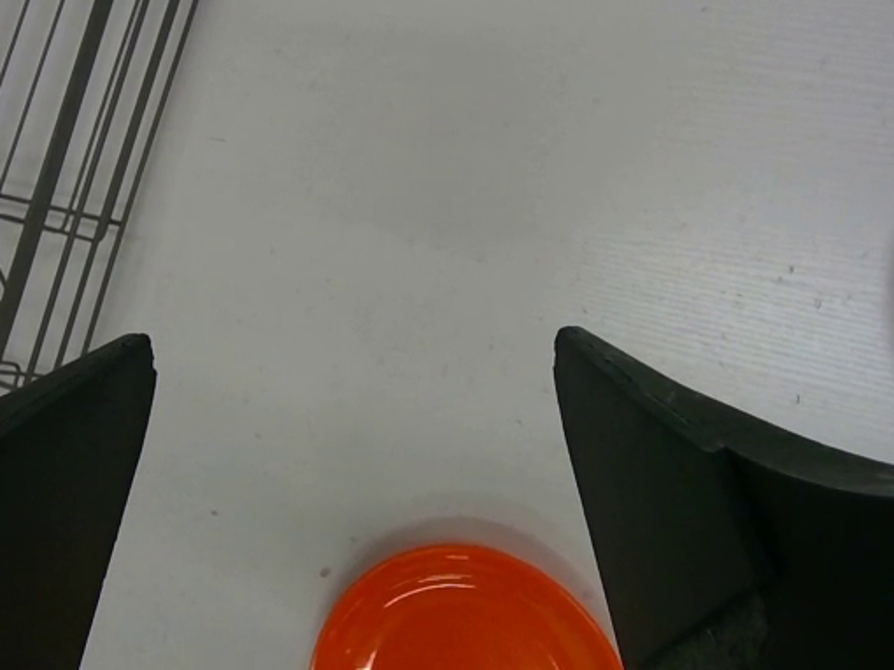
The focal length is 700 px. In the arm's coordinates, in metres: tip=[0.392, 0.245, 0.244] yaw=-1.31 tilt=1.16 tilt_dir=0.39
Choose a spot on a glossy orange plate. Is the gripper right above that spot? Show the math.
Glossy orange plate: at (461, 616)
Going straight down, the gripper lands at: (491, 402)
Offset right in the picture ~ -0.019 m
Offset up in the picture ~ -0.098 m
Picture right, in the arm's axes = (cos(yaw), sin(yaw)) = (cos(-1.31), sin(-1.31)) = (0.258, -0.966)
Picture up, in the arm's axes = (-sin(yaw), cos(yaw)) = (0.966, 0.258)
Move = offset right * picture right + offset up * picture up = -0.019 * (0.258, -0.966) + (-0.098) * (0.966, 0.258) = (-0.100, -0.007) m
Goal = tip + move = (0.392, 0.245) + (-0.100, -0.007) = (0.292, 0.238) m
Length of the move = sqrt((-0.100)**2 + (-0.007)**2) = 0.100 m
Lined up (within 0.02 m)? 0.100 >= 0.02, so no
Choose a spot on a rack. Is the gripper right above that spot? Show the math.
Rack: at (23, 130)
Going straight down, the gripper lands at: (491, 402)
Offset right in the picture ~ -0.302 m
Offset up in the picture ~ 0.186 m
Picture right, in the arm's axes = (cos(yaw), sin(yaw)) = (cos(-1.31), sin(-1.31)) = (0.258, -0.966)
Picture up, in the arm's axes = (-sin(yaw), cos(yaw)) = (0.966, 0.258)
Move = offset right * picture right + offset up * picture up = -0.302 * (0.258, -0.966) + 0.186 * (0.966, 0.258) = (0.102, 0.340) m
Goal = tip + move = (0.392, 0.245) + (0.102, 0.340) = (0.494, 0.585) m
Length of the move = sqrt(0.102**2 + 0.340**2) = 0.355 m
Lined up (within 0.02 m)? 0.355 >= 0.02, so no
